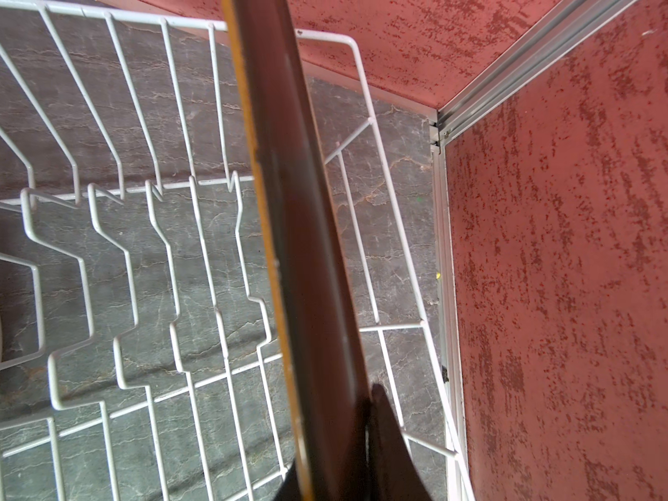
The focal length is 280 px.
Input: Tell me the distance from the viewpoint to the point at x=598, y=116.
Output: ~0.257 metres
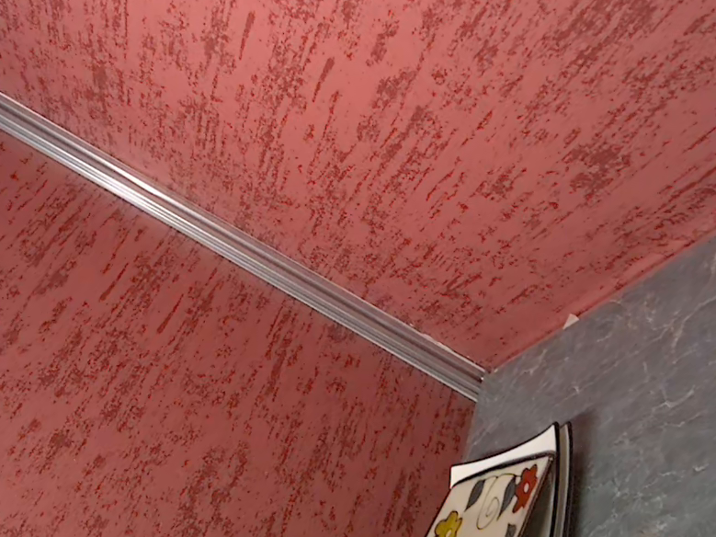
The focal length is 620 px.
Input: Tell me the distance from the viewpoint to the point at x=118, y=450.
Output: ~0.766 metres
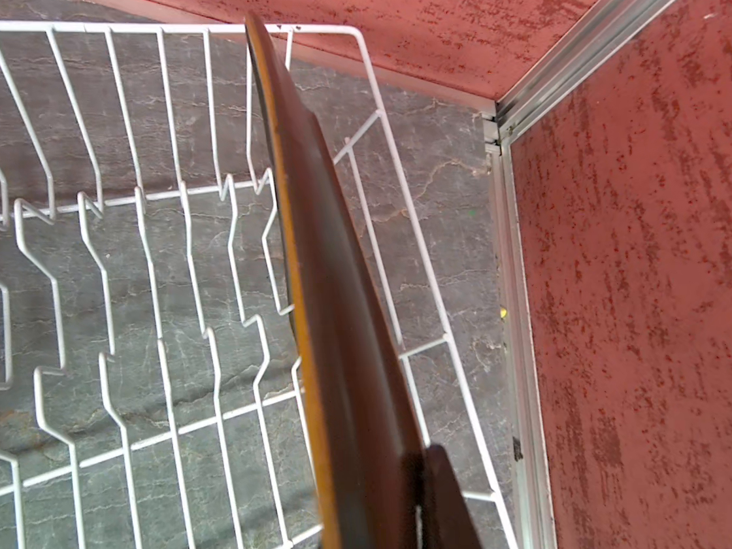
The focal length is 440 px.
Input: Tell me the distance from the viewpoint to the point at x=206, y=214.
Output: ~0.343 metres
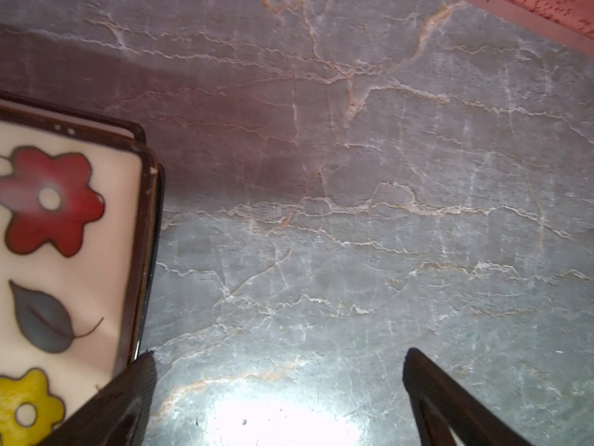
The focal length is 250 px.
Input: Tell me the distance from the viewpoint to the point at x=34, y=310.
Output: ~0.092 metres
